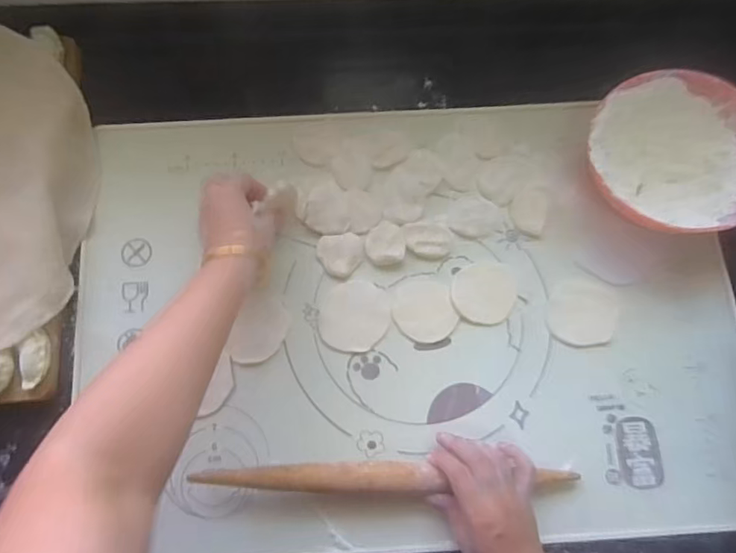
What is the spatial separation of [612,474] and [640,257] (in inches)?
8.38

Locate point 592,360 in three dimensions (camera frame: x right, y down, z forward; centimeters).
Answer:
(21.6, 8.3, 51.5)

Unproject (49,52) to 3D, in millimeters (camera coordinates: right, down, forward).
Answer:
(-329, -229, 547)

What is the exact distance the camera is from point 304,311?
0.52 metres

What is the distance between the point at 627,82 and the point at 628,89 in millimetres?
11

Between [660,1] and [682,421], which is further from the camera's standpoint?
[660,1]

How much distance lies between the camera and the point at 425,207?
55.1 centimetres

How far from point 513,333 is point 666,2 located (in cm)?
52.0

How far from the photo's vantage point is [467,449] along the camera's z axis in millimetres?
443

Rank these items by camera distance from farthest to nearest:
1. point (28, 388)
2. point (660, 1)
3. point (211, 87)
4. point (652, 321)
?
point (211, 87) → point (660, 1) → point (652, 321) → point (28, 388)

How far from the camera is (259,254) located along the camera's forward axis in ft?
1.47

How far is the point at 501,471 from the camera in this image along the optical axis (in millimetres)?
434

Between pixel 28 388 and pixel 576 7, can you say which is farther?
pixel 576 7

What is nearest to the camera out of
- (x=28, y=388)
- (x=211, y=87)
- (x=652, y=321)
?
(x=28, y=388)

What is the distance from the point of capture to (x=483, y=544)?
411 mm

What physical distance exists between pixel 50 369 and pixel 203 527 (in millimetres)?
204

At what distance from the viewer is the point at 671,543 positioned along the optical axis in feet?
1.53

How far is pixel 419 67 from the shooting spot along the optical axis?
0.89m

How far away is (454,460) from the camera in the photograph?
0.44m

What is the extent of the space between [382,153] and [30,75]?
0.37 metres

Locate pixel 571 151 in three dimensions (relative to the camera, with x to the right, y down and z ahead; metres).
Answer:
(0.212, -0.128, 0.573)

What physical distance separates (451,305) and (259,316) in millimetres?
189
